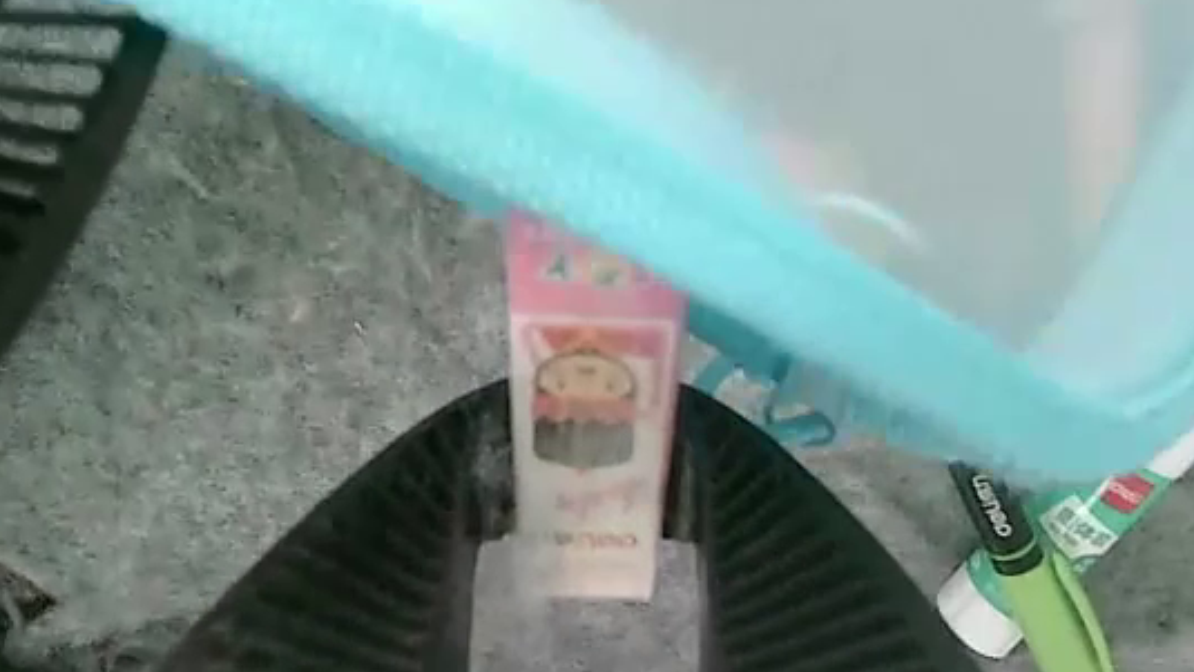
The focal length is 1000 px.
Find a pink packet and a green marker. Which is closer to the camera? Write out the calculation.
Pink packet: at (599, 327), depth ≈ 10.6 cm
Green marker: at (1050, 606), depth ≈ 21.3 cm
Compare the depths: 10.6 < 21.3
Answer: pink packet
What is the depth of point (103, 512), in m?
0.239
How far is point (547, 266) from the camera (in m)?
0.103
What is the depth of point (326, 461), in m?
0.231
